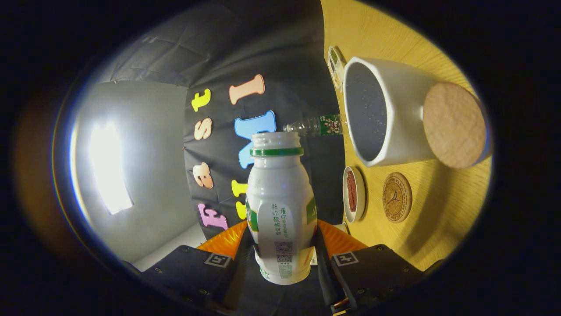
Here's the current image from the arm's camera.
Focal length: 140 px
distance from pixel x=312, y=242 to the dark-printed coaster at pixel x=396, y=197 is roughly 17.3 cm
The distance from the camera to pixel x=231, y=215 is 86.1 cm.
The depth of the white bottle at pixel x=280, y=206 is 8.9 cm.
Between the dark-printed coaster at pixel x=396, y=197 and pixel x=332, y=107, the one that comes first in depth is the dark-printed coaster at pixel x=396, y=197.
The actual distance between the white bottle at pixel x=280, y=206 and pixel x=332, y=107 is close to 66.4 cm.
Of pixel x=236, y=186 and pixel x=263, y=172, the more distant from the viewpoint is pixel x=236, y=186.
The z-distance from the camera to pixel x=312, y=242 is 10.8 cm.
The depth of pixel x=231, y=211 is 85.4 cm.
